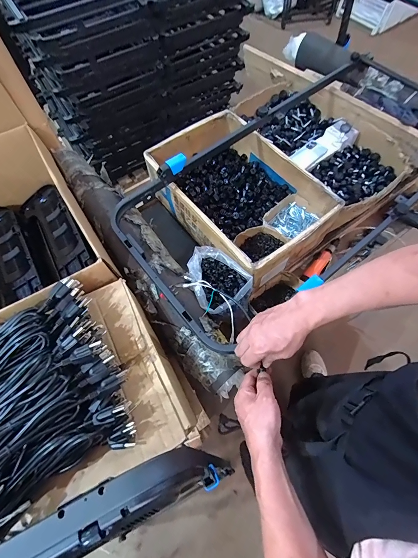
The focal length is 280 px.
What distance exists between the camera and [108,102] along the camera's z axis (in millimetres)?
1478

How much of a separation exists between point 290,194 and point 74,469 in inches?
35.27

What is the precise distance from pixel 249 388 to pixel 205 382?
0.12 metres

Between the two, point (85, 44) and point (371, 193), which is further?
point (85, 44)

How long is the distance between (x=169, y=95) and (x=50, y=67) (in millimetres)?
603

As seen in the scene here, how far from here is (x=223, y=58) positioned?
1.86m

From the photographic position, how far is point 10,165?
885 millimetres

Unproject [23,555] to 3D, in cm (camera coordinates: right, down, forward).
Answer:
(-21.2, 31.6, 32.0)

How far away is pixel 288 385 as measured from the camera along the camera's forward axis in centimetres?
119.1

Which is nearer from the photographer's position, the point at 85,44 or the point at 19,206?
the point at 19,206

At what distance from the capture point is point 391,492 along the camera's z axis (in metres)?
0.28

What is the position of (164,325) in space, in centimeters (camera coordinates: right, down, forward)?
(-10.3, 10.8, 64.5)

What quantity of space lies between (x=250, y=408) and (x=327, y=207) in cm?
65.1

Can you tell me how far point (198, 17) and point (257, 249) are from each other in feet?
6.91

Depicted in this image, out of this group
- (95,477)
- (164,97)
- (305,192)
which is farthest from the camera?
(164,97)

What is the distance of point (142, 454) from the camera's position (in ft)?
1.61

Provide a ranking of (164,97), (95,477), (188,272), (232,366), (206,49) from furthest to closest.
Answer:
(206,49) > (164,97) > (188,272) > (232,366) > (95,477)

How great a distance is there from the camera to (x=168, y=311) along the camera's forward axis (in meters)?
0.65

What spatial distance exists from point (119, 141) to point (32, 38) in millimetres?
789

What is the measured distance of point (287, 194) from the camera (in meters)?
0.92

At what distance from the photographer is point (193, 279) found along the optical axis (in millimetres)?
695

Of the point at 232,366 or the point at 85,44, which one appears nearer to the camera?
the point at 232,366

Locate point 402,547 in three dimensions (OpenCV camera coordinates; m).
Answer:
(0.164, 0.227, 0.237)
